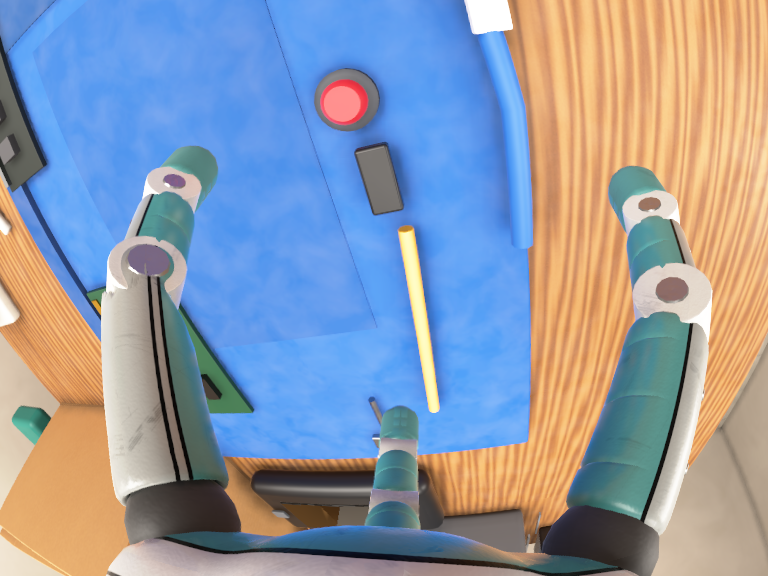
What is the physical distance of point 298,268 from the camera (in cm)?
38.9

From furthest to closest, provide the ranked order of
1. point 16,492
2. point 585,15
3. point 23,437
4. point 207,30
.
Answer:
point 23,437 → point 16,492 → point 207,30 → point 585,15

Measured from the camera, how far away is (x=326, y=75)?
26.9 cm

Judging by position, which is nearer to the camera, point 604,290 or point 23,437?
point 604,290

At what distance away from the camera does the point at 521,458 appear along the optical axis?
0.60 metres

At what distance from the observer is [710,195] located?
30.2cm

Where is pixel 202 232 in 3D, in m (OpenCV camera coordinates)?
(-0.189, -0.058, 0.371)

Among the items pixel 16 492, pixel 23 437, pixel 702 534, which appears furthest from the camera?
pixel 702 534

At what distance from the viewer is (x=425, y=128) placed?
0.30 meters

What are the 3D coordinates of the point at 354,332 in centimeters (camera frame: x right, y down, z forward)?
(-3.3, 5.0, 43.7)

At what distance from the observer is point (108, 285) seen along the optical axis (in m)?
0.07

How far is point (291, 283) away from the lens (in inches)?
15.79

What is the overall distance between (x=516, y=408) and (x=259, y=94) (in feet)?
1.60

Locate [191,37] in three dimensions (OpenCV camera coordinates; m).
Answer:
(-0.164, -0.214, 0.254)

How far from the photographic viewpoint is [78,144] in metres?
0.31

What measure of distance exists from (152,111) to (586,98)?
39.2cm

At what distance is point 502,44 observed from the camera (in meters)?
0.23

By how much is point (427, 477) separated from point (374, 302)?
1.238 ft

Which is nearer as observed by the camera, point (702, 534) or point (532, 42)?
point (532, 42)

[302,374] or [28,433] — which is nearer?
[302,374]

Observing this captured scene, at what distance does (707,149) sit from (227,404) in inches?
27.28

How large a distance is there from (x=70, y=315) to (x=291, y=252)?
0.45 m

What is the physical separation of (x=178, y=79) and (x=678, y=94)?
0.45 m
